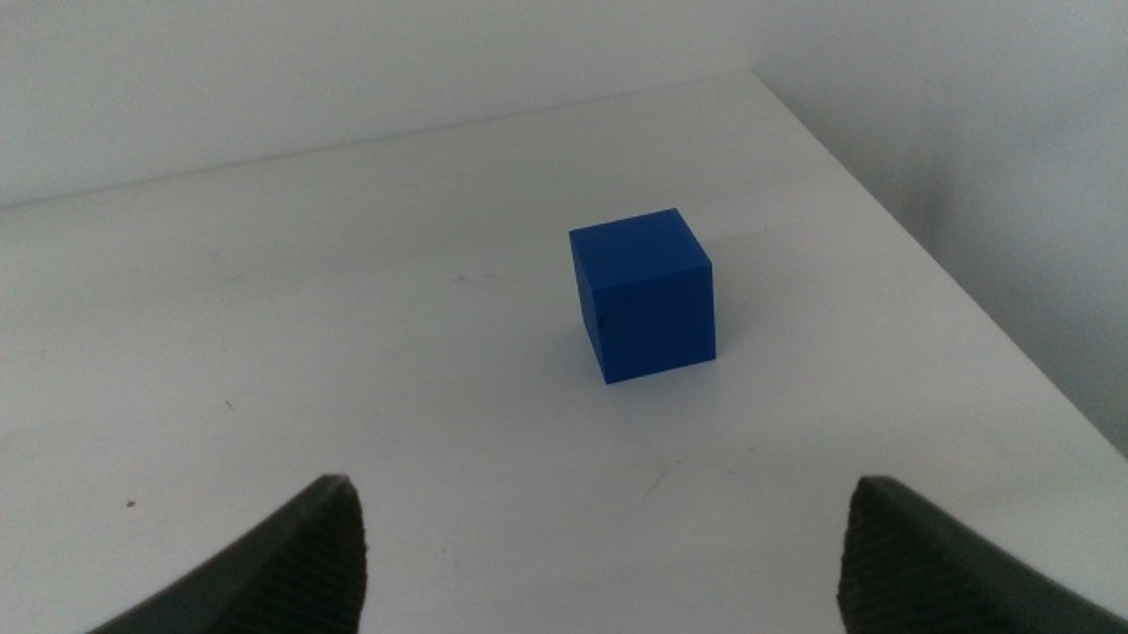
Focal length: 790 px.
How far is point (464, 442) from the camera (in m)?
0.33
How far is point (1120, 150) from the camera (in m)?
0.44
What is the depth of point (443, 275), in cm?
44.6
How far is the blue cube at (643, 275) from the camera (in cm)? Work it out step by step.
Actual size ≈ 7.0 cm
Opposite edges: (631, 217), (664, 370)
Size in pixels = √((664 - 631)² + (370 - 217)²) = 157 px
Distance = focal length · actual size / size in pixels = 790 · 7.0 / 157 = 35.2 cm
